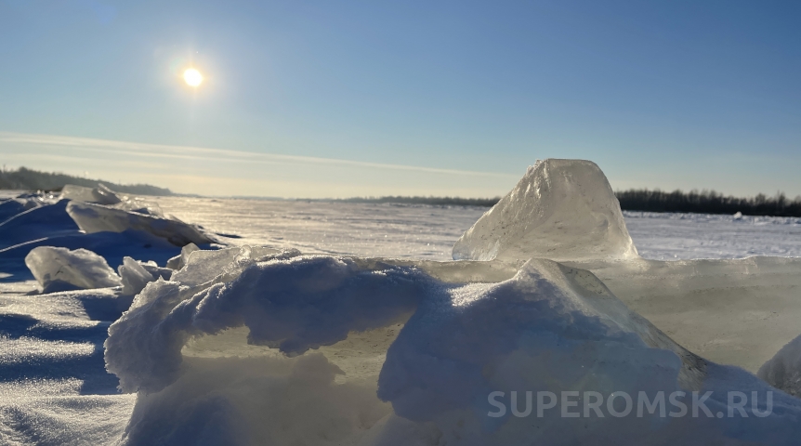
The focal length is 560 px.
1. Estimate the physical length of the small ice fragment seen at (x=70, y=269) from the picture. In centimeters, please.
30 centimeters
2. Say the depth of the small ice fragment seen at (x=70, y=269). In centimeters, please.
176 centimeters
